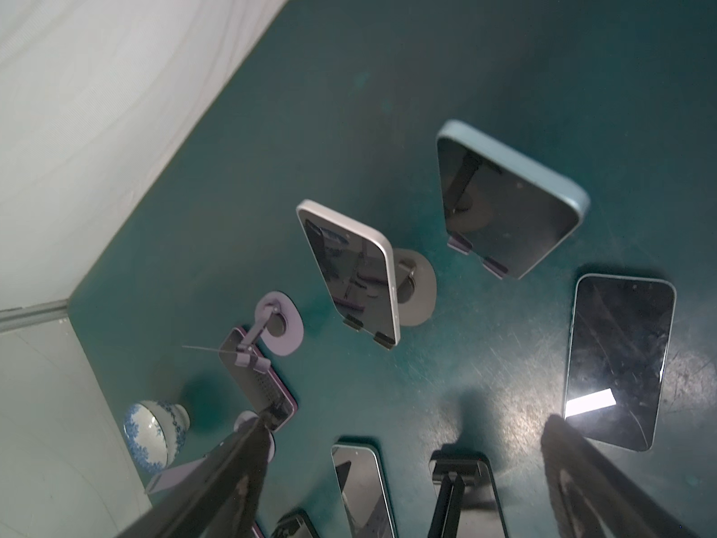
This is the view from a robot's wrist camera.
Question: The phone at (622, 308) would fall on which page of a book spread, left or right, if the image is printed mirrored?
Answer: left

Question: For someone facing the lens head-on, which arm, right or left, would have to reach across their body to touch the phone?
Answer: right

